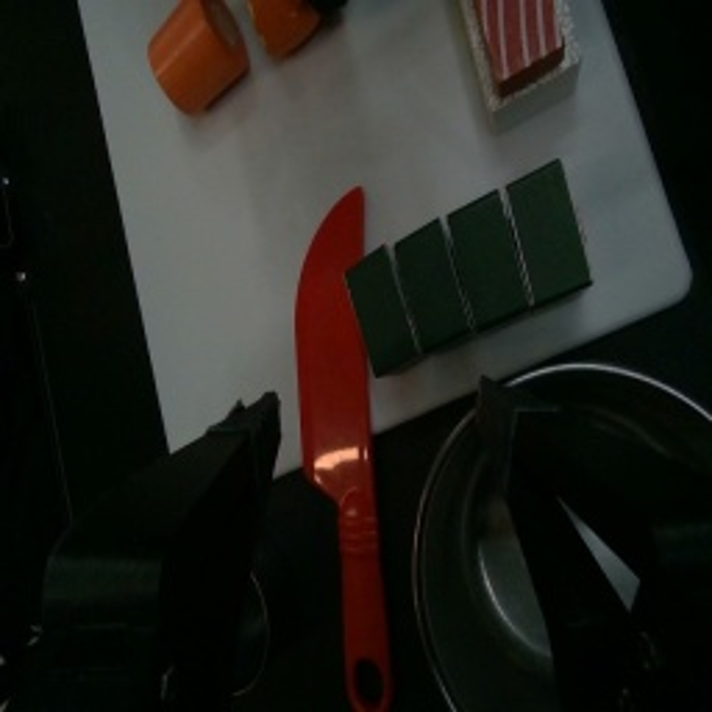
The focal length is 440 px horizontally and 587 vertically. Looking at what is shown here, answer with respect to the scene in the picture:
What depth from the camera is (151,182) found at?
0.863 ft

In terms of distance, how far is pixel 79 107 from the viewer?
29.3cm

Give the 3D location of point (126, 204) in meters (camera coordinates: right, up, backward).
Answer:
(-0.143, 0.072, -0.271)

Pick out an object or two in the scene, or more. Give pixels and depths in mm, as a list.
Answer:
- red plastic knife [340,362]: 213 mm
- round metal bowl [468,568]: 186 mm

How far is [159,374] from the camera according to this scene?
259 millimetres

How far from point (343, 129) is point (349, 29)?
0.124ft

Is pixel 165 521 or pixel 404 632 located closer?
pixel 165 521

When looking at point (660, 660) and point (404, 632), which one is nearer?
point (660, 660)

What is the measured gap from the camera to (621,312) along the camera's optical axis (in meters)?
0.174

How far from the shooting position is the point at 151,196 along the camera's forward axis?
0.263m

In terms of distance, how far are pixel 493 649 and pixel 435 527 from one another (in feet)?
0.166

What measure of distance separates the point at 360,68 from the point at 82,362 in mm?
229

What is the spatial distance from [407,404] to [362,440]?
25mm

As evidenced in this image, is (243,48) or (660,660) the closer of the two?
(660,660)

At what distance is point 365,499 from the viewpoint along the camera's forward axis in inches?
8.23

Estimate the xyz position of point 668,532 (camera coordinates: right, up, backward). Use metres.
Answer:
(0.052, -0.022, -0.071)

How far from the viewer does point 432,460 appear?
20.2 centimetres

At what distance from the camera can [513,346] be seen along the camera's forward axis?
18.8cm
